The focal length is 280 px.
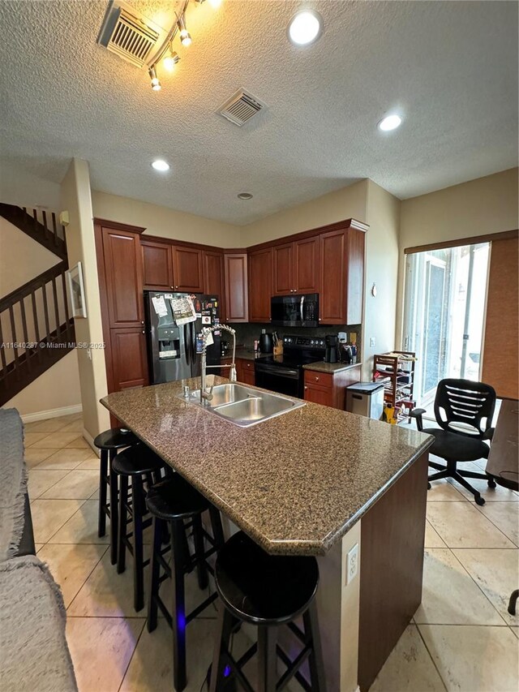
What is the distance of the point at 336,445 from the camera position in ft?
4.16

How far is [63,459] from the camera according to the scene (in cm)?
304

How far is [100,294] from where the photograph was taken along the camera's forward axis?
3.07 meters

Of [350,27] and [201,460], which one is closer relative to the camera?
[201,460]

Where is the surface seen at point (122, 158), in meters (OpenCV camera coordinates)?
(-1.32, -1.80, 2.70)

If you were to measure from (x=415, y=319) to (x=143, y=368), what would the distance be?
12.8 feet

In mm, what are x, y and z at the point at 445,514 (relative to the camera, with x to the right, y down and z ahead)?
(1430, 1296, 2156)

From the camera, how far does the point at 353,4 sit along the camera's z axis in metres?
1.38

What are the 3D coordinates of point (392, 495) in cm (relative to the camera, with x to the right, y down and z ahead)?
(54, 61, 115)

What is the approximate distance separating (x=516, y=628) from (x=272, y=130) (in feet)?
11.5

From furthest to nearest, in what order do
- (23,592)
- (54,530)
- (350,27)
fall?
1. (54,530)
2. (350,27)
3. (23,592)

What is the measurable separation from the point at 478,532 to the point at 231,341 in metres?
3.74

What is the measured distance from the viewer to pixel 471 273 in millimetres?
3799

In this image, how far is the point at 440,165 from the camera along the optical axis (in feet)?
9.53

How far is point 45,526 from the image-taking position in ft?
6.79

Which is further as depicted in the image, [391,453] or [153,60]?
[153,60]

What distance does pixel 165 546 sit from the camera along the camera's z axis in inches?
75.0

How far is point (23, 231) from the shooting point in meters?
4.36

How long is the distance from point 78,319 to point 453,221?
4.61m

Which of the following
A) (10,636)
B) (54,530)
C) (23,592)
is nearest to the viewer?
(10,636)

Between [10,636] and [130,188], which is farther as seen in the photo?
[130,188]

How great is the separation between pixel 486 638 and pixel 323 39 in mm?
3180

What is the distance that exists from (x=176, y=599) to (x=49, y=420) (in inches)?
167
